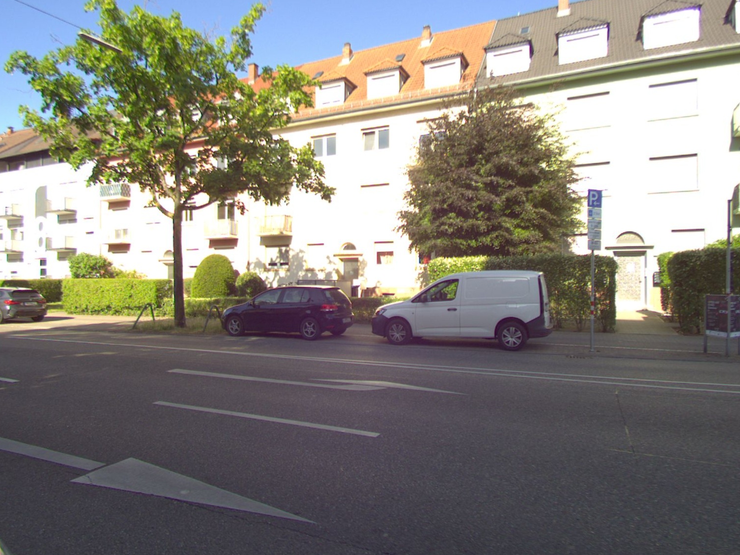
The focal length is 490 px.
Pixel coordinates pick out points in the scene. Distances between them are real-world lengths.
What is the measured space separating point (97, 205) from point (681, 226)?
35533mm

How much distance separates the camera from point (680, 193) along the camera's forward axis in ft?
66.8

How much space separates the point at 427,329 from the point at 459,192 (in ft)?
24.7

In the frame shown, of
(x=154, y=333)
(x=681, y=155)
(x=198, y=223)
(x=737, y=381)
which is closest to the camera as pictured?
(x=737, y=381)

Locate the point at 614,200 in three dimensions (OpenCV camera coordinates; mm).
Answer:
(10430, -3216, 21336)

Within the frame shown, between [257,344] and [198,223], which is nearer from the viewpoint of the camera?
[257,344]

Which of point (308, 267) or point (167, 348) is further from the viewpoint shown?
point (308, 267)

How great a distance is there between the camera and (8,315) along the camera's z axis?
19213 millimetres

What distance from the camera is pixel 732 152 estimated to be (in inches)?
775

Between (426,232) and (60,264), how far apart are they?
30.9m

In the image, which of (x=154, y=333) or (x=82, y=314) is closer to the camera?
(x=154, y=333)

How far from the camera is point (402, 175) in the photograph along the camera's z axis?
21656 mm

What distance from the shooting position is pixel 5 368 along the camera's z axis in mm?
8355

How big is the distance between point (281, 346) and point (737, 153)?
19153mm

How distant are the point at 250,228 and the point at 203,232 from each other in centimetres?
308

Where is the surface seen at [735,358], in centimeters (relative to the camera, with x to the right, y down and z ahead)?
(742, 159, 1025)

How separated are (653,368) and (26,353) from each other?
12236 millimetres

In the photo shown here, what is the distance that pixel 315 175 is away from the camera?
56.3 ft

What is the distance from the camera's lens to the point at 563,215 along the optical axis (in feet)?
62.2

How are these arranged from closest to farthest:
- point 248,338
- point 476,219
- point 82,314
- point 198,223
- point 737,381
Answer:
point 737,381 → point 248,338 → point 476,219 → point 82,314 → point 198,223

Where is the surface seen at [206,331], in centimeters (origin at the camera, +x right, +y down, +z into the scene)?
(-521, 167, 1553)

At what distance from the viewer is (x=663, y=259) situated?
17.2m

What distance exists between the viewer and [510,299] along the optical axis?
11305mm
